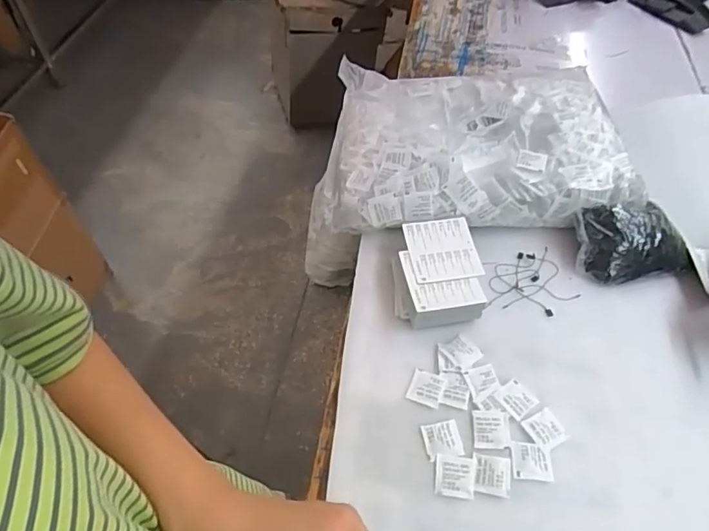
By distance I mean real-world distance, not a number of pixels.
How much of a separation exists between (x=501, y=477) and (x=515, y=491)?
2.0cm

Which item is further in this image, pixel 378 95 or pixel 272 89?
pixel 272 89

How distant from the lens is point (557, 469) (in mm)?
550

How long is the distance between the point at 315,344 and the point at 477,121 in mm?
930

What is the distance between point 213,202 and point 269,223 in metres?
0.344

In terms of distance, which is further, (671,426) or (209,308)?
(209,308)

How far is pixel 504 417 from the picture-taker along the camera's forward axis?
0.578m

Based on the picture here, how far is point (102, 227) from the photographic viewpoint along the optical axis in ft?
5.982

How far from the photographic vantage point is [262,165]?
2090mm

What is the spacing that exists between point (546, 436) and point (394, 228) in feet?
1.120

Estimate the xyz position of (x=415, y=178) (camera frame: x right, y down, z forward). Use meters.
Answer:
(0.087, -0.123, 0.721)

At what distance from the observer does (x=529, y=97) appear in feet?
2.741

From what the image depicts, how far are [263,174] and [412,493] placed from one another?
1726 mm

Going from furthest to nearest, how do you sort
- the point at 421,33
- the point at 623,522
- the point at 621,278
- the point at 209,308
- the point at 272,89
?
the point at 272,89 > the point at 209,308 > the point at 421,33 > the point at 621,278 > the point at 623,522

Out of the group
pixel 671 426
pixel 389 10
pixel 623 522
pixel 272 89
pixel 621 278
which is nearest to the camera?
pixel 623 522

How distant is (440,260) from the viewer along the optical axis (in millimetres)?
679

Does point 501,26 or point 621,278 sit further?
point 501,26

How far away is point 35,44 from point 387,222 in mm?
2373

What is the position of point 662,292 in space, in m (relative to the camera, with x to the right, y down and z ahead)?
(0.413, 0.037, 0.681)

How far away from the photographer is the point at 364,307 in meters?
0.687

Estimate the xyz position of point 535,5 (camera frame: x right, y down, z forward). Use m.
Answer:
(0.445, -0.638, 1.244)

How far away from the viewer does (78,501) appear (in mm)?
201

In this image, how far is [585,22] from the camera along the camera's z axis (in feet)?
3.966
